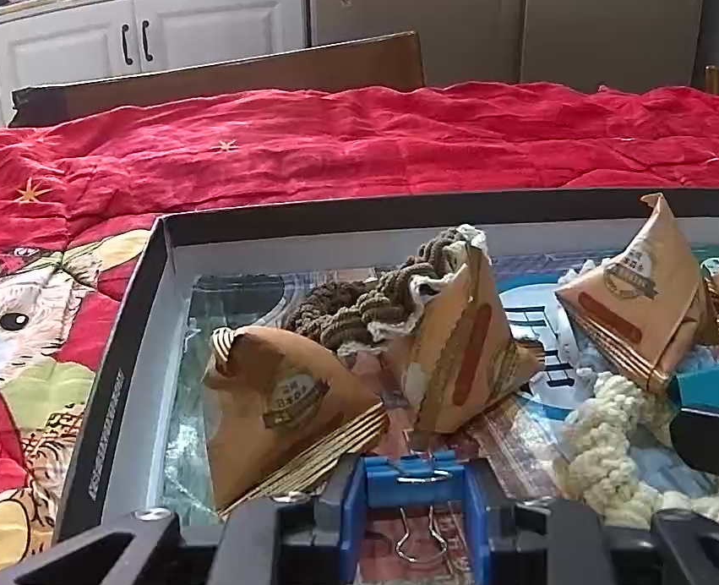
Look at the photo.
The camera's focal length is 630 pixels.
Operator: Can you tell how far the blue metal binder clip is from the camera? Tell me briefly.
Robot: The blue metal binder clip appears at a camera distance of 13.0 cm.
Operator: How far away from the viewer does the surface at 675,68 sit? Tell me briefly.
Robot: The distance between the lens and the surface at 675,68 is 132.7 cm.
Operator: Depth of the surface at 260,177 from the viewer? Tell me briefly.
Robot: The surface at 260,177 is at a depth of 36.9 cm.
